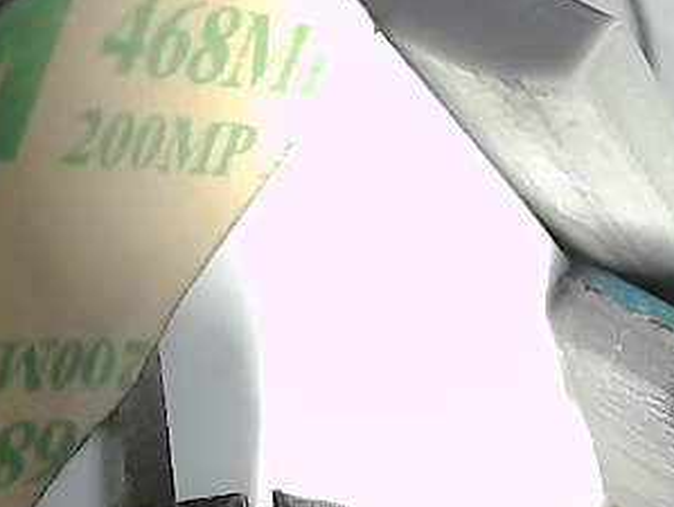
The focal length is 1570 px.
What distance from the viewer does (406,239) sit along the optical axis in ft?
0.425

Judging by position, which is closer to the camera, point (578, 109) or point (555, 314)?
point (578, 109)

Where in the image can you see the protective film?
(84, 253)

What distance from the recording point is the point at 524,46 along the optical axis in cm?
10.9

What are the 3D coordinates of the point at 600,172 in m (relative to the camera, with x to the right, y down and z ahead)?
(0.021, -0.006, 0.121)

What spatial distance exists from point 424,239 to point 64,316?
40 millimetres

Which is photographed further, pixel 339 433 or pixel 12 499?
pixel 339 433

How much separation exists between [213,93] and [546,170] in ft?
0.117

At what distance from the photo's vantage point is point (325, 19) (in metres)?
0.106

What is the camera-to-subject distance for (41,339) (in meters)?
0.101

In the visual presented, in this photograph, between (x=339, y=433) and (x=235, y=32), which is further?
(x=339, y=433)

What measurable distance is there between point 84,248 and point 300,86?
0.019 metres

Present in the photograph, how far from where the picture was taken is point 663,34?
160.8 cm

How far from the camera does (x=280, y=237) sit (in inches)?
4.58

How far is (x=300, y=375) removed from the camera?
0.127m

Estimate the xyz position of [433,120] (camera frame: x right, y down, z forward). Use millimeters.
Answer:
(8, -11, 124)

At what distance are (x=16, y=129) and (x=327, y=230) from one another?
0.036 meters

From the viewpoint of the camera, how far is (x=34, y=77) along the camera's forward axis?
9.0 cm
